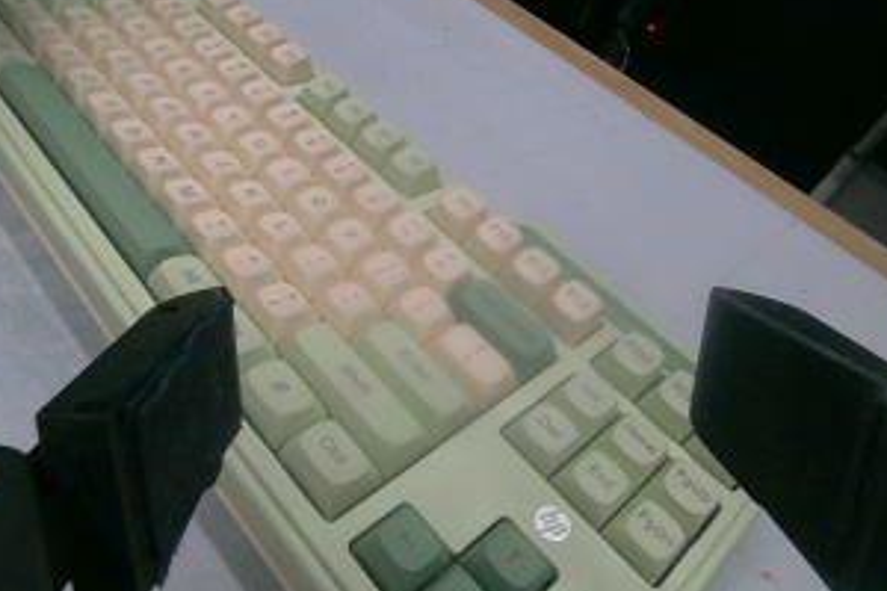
Numbering them 1 and 2 from the right in this photo, which gets number 1, the Ctrl key @ (326,462) or the green space bar @ (140,231)? Answer: The Ctrl key.
If the photo is revealed on screen with a downward wipe, which of the green space bar @ (140,231) or the Ctrl key @ (326,462) shows up first? Answer: The green space bar.
If the arm swaps the places of the green space bar @ (140,231) and the Ctrl key @ (326,462), which way does the Ctrl key @ (326,462) travel in the image, right or left? Answer: Left.
